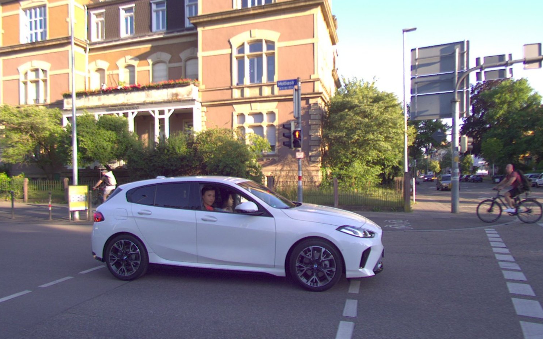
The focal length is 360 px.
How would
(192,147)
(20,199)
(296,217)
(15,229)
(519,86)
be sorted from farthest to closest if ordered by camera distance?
(519,86)
(20,199)
(192,147)
(15,229)
(296,217)

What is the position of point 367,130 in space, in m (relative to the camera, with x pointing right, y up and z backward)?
(4.68, 1.87, -18.07)

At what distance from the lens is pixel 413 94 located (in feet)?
49.4

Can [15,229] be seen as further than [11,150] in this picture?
No

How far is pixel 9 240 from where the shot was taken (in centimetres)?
826

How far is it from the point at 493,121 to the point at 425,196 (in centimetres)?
5531

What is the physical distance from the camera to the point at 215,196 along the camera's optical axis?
627cm

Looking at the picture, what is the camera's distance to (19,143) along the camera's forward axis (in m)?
22.9

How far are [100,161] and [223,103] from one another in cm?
756

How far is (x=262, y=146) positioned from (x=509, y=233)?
11.2 meters

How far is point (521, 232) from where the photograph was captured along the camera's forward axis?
9.32m

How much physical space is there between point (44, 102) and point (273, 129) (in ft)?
57.7

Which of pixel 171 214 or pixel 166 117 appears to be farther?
pixel 166 117

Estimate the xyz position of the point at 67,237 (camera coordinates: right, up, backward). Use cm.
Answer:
(-505, -164, -875)

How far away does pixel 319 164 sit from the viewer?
65.9 ft

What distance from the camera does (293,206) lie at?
5.06 metres

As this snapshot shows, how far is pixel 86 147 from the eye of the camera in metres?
18.0

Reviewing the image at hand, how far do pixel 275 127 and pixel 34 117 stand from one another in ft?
48.6

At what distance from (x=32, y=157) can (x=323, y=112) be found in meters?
21.3

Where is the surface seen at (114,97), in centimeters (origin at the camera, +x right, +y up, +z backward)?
(-1012, 447, -2301)

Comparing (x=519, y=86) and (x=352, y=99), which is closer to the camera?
(x=352, y=99)

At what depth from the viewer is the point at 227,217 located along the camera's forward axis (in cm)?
472

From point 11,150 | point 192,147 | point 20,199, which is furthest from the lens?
point 11,150
